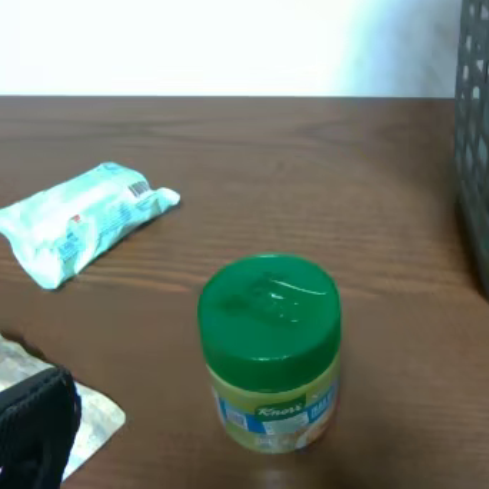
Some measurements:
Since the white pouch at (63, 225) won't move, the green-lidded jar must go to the left in the image to meet it.
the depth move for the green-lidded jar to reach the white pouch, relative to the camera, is farther
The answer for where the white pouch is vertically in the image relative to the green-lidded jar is up.
